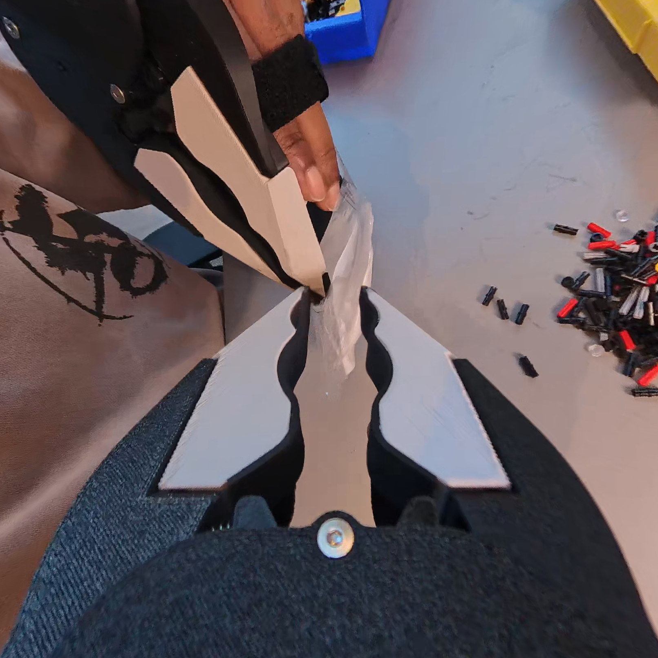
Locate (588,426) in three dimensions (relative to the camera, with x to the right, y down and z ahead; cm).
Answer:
(17.3, 6.4, 21.3)

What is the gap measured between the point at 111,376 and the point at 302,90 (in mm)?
242

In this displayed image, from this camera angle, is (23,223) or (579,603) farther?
(23,223)

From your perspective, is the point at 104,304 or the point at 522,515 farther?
the point at 104,304

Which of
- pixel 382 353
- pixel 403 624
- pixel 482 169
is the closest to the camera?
pixel 403 624

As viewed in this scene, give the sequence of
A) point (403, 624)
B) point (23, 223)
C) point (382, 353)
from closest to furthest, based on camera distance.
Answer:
point (403, 624) → point (382, 353) → point (23, 223)

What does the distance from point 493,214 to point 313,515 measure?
0.956 ft

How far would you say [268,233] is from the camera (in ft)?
0.461

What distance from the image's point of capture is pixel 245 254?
0.516ft

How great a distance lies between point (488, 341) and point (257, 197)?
203 millimetres

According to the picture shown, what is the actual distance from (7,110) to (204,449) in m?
0.340

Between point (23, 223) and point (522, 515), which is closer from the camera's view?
point (522, 515)

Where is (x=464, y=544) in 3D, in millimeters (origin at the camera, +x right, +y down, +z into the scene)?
(21, 33, 51)

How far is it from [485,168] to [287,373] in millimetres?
291

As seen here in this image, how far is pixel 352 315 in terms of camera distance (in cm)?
18.3

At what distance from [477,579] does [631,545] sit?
23.5cm

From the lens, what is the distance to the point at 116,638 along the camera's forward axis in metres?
0.043

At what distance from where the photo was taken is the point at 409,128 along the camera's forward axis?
0.329m

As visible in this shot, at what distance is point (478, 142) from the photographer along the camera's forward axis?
11.63 inches

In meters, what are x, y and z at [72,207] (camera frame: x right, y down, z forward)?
(-0.214, -0.104, 0.283)

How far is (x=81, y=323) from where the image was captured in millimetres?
259

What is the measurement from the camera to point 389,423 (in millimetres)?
75

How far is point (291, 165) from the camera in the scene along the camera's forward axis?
0.146 metres
